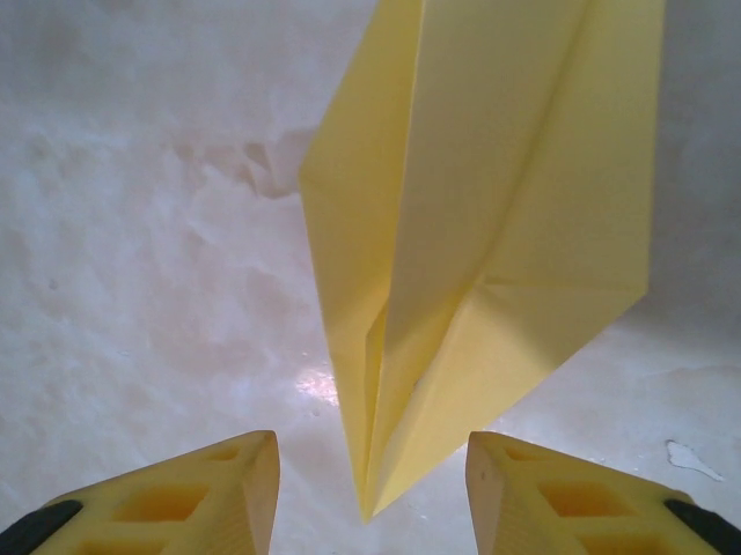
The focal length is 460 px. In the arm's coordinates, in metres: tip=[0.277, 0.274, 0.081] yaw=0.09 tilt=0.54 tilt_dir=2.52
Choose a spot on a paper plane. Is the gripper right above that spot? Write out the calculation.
Paper plane: pixel (486, 208)
Going straight down, the gripper lands at: (423, 400)
Gap right in the picture ≈ 0.017 m
Gap up in the picture ≈ 0.051 m
Picture right, in the arm's axes = (cos(yaw), sin(yaw)) = (cos(0.09), sin(0.09)) = (0.996, 0.090)
Picture up, in the arm's axes = (-sin(yaw), cos(yaw)) = (-0.090, 0.996)
Move = gap right * picture right + gap up * picture up = 0.017 * (0.996, 0.090) + 0.051 * (-0.090, 0.996) = (0.012, 0.052) m
Target = tip + move = (0.277, 0.274) + (0.012, 0.052) = (0.289, 0.326) m
Distance to move = sqrt(0.012^2 + 0.052^2) = 0.053 m
Lined up (within 0.02 m)? 0.053 >= 0.02, so no
